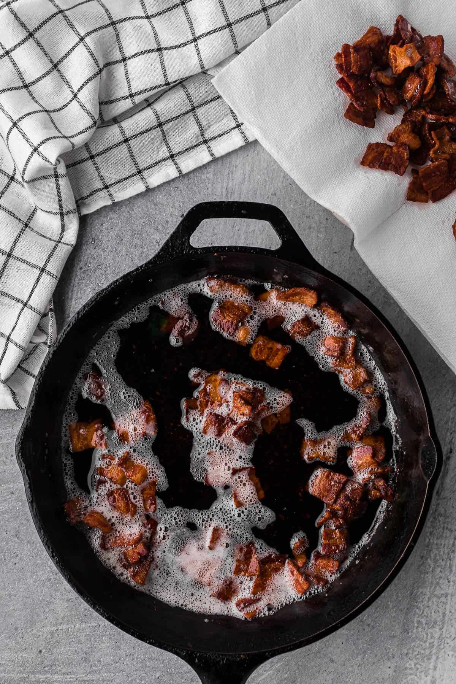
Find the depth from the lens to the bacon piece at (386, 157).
67.1 cm
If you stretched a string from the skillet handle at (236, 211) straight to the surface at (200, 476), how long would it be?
20.9 cm
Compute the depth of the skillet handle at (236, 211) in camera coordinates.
65.8 cm
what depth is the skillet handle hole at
73.2 cm
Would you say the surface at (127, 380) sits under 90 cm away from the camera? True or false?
true
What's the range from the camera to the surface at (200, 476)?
71.6 cm
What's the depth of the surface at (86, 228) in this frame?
73.7 cm
